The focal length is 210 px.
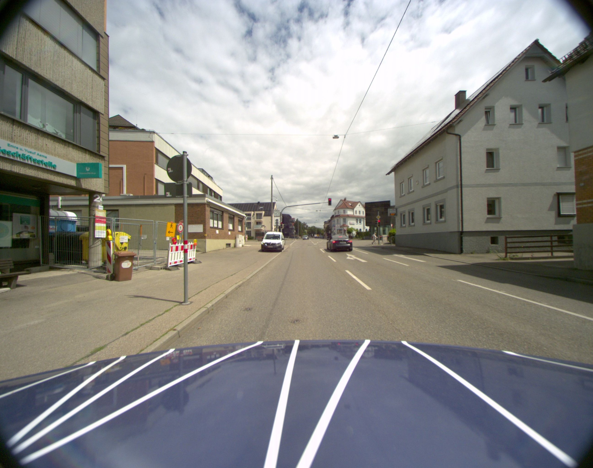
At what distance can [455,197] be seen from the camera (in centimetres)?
1345

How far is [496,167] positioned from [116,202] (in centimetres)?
2749

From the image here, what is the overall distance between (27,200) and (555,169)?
26556 mm

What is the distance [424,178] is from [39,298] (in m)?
21.5

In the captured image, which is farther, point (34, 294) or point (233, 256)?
point (233, 256)

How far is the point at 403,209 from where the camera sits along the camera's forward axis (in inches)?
816

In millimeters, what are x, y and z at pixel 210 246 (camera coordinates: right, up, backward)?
(-7149, -814, -17052)

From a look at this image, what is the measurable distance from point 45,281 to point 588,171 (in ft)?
59.9

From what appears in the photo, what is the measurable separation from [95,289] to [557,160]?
80.2 feet

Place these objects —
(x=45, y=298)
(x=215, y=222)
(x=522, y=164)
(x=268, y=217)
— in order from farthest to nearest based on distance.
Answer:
(x=268, y=217)
(x=215, y=222)
(x=522, y=164)
(x=45, y=298)

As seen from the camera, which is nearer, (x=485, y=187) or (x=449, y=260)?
(x=449, y=260)

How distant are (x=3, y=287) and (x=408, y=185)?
23621 millimetres

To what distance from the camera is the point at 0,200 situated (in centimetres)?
678

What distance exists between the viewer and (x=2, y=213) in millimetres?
7803

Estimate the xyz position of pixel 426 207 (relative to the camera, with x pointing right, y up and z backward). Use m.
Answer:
(10.54, 2.34, -17.07)

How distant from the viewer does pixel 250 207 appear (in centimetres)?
7006

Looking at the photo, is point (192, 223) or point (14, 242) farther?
point (192, 223)

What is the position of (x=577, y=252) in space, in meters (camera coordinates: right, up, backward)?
(10.12, -0.58, -7.54)

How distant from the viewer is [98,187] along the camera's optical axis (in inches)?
306

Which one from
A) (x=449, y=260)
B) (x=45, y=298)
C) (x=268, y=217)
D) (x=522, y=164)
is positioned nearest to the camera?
(x=45, y=298)

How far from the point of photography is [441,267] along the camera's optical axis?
942 cm

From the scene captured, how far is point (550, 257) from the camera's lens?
10.3 m

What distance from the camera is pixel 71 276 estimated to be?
23.6 feet
